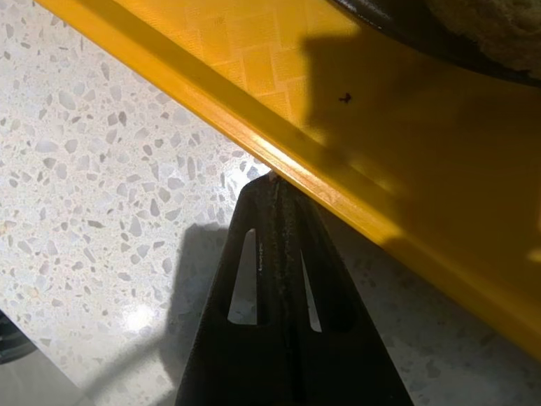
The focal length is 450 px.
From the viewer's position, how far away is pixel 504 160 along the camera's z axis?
0.123 metres

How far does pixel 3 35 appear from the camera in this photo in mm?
137

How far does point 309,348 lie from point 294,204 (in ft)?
0.157

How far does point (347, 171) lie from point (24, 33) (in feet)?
0.356

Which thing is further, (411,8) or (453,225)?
(453,225)

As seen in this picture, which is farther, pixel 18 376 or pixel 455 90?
pixel 18 376

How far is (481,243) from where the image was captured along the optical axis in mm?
127

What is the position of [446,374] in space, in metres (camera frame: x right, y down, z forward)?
(0.051, 0.050, 0.134)

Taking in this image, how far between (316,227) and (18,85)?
10.6cm

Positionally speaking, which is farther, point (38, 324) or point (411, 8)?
point (38, 324)

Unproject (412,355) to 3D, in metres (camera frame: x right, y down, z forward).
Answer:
(0.041, 0.045, 0.135)

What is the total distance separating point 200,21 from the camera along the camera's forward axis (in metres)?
0.127

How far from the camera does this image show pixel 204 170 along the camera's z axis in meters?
0.135

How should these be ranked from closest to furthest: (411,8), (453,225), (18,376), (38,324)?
(411,8) < (453,225) < (38,324) < (18,376)

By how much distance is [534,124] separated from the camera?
122 millimetres

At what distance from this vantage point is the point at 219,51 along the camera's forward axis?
0.127 metres

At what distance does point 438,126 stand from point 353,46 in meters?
0.031

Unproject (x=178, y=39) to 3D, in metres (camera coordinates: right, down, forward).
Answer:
(-0.027, -0.047, 0.128)

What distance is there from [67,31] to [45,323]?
0.317ft

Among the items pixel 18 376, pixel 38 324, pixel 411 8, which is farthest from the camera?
pixel 18 376

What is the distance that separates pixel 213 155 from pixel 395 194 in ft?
0.174

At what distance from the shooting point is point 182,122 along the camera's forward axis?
134mm

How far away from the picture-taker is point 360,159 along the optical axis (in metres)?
0.127
